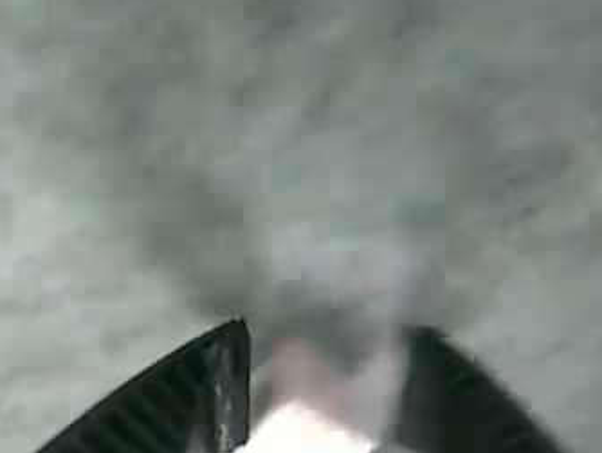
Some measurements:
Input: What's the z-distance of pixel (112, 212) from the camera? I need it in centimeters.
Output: Pixel (112, 212) is at a depth of 11.8 cm.
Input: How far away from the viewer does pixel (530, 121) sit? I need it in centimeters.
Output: The range from the camera to pixel (530, 121) is 10.9 cm.
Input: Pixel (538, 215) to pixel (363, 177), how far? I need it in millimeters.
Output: The direct distance between pixel (538, 215) and pixel (363, 177) works out to 26 mm.
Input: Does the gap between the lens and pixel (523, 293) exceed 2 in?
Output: Yes.
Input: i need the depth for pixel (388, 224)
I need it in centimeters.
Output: The estimated depth of pixel (388, 224) from the camera is 11.7 cm.
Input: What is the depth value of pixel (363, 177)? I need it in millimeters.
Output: The camera sees pixel (363, 177) at a depth of 114 mm.
